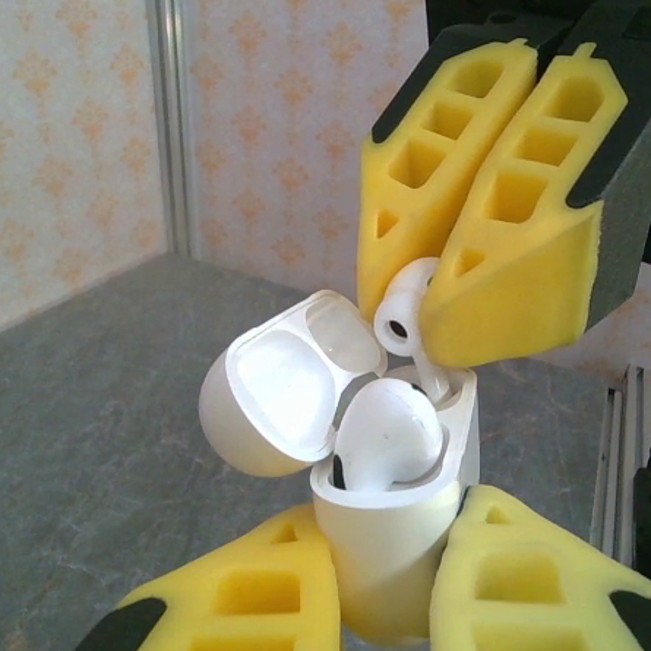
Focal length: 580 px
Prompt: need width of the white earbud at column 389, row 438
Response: approximately 0.015 meters

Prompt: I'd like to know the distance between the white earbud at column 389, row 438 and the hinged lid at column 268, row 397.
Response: approximately 0.018 meters

